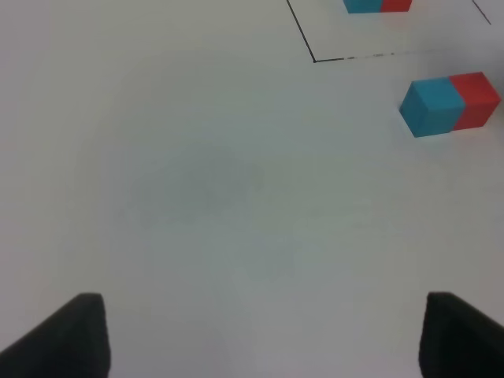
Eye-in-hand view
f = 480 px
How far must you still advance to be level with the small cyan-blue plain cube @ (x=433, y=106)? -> 34 cm
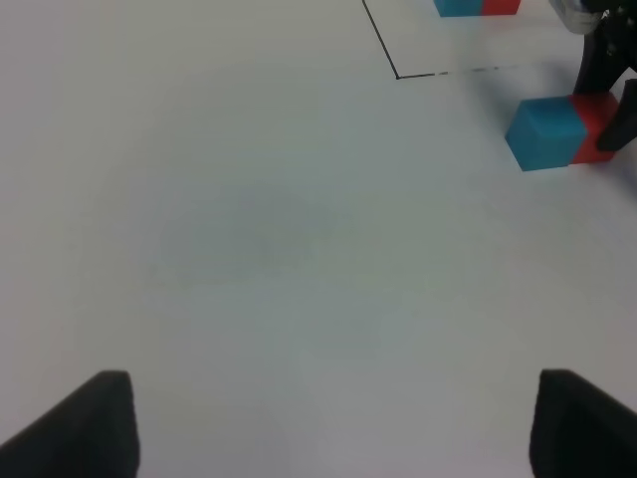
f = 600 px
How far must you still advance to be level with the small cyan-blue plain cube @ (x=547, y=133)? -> 34 cm
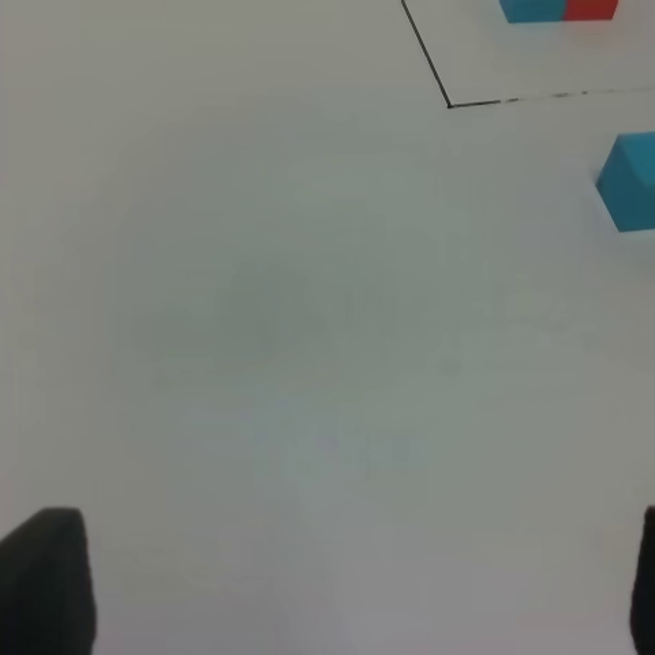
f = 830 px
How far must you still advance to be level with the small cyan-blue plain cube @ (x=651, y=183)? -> 33 cm
